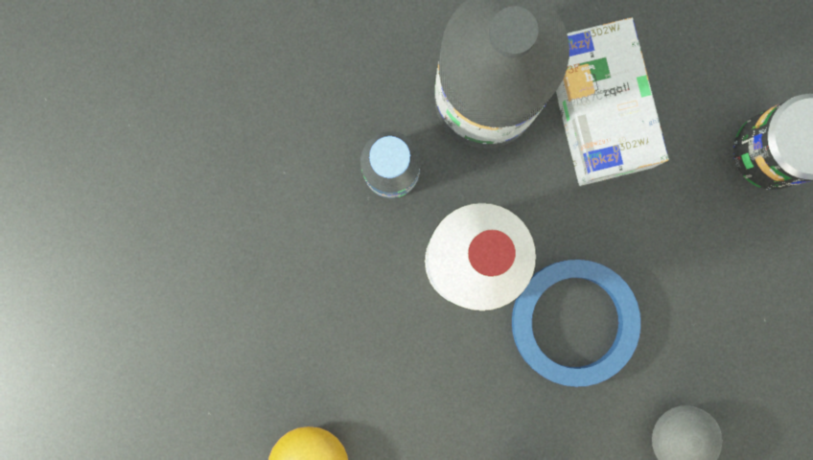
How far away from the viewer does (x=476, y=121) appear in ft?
3.305

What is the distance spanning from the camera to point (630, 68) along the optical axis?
43.32 inches

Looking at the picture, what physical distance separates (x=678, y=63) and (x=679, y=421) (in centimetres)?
30.3

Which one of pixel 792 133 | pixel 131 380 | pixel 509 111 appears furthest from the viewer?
pixel 131 380

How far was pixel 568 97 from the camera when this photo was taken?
3.661ft

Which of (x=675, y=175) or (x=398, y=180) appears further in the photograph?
(x=675, y=175)

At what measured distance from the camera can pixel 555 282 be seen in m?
1.148

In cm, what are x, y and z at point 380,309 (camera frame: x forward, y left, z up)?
(117.1, 2.2, -6.7)

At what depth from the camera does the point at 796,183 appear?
1.098 m

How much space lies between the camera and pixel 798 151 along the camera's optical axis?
1054 millimetres

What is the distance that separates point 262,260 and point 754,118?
0.427 meters

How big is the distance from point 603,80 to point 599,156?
6.1cm

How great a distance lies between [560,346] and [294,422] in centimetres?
23.3

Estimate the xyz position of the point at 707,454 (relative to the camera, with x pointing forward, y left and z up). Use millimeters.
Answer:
(1113, -242, -181)

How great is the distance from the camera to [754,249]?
117.3cm

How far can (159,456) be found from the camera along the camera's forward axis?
1.166 m

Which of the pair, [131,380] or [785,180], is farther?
[131,380]
